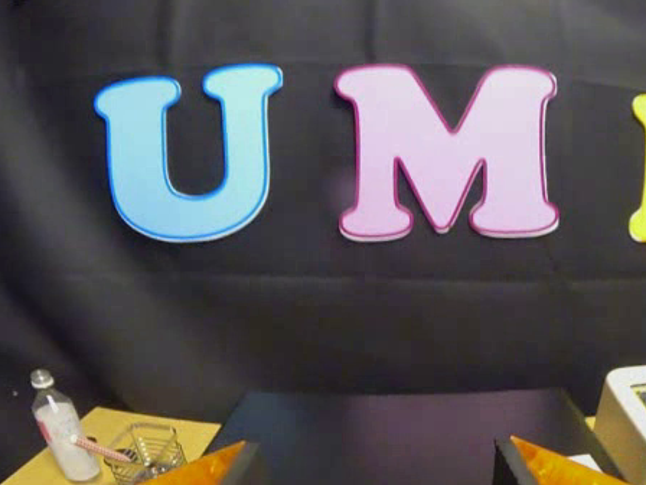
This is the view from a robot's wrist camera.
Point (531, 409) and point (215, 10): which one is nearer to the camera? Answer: point (531, 409)
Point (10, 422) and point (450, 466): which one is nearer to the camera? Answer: point (450, 466)
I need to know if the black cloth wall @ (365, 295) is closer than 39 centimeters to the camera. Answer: No.
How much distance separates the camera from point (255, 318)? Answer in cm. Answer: 77.6
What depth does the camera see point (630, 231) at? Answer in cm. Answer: 71.5
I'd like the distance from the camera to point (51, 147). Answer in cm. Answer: 75.4
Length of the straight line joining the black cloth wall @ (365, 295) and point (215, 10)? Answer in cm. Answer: 61.6
